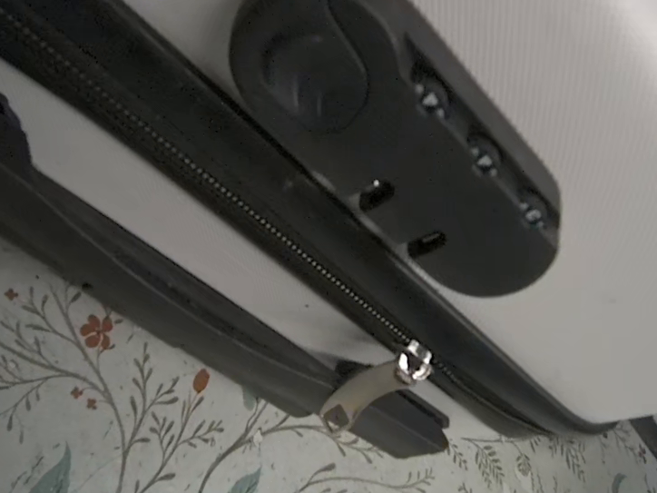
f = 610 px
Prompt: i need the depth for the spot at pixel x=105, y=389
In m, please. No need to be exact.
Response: about 0.22 m

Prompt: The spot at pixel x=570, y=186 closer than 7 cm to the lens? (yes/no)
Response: no

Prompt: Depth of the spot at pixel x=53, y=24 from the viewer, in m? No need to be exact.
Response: about 0.12 m

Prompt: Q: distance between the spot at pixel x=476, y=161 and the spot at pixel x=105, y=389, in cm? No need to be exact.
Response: about 17 cm

